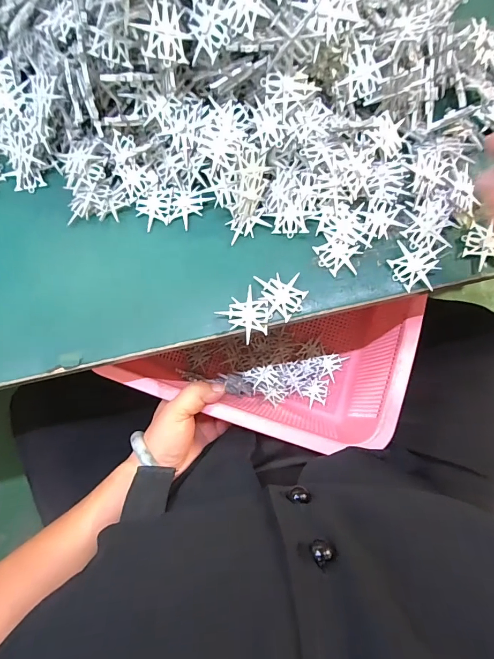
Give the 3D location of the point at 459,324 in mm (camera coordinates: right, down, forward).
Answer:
(279, -6, 475)

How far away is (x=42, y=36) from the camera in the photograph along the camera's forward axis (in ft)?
0.859

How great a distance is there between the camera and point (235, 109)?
0.842ft

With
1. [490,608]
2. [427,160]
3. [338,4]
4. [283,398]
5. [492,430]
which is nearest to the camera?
[490,608]

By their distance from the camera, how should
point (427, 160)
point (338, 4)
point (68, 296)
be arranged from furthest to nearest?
point (68, 296) > point (427, 160) > point (338, 4)

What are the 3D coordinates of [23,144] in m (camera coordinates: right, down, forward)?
(-0.175, -0.145, 0.285)

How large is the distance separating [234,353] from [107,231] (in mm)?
181

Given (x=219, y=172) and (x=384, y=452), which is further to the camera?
(x=384, y=452)

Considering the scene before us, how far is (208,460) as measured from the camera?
1.008ft

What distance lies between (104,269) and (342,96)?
0.220 meters

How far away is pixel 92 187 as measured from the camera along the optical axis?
28.2cm

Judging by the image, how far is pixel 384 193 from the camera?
10.57 inches

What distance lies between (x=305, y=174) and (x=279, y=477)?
226 millimetres

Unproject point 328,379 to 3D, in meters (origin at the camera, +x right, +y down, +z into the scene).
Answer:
(0.088, 0.054, 0.391)

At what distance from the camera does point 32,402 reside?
465 mm

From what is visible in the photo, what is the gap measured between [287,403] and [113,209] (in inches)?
9.76

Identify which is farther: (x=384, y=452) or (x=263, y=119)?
(x=384, y=452)

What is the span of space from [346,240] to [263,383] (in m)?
0.178

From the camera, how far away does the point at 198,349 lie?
41.2cm

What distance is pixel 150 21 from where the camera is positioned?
0.217 metres

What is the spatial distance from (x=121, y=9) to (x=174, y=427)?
0.289m

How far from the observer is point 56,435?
46.3 cm
